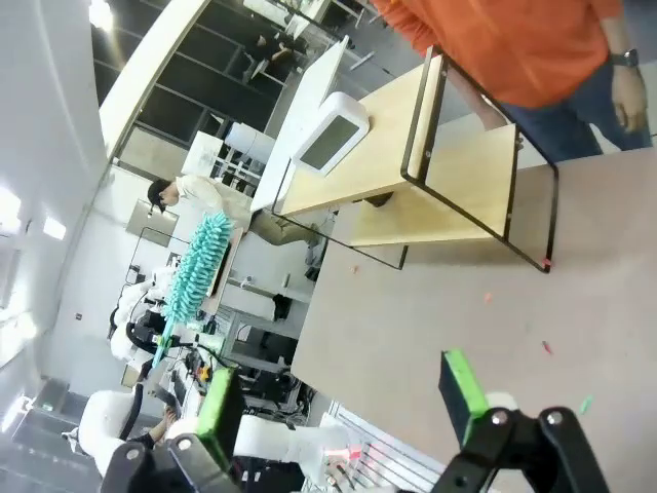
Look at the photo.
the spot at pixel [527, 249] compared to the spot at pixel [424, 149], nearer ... The spot at pixel [424, 149]
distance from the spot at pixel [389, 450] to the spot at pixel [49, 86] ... 300 centimeters
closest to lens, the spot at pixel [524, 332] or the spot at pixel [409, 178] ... The spot at pixel [409, 178]
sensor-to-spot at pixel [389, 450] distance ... 88 centimeters
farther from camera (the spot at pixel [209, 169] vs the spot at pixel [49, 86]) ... The spot at pixel [209, 169]
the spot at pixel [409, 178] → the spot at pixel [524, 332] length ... 37 centimeters
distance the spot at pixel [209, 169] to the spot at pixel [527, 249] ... 470 centimeters
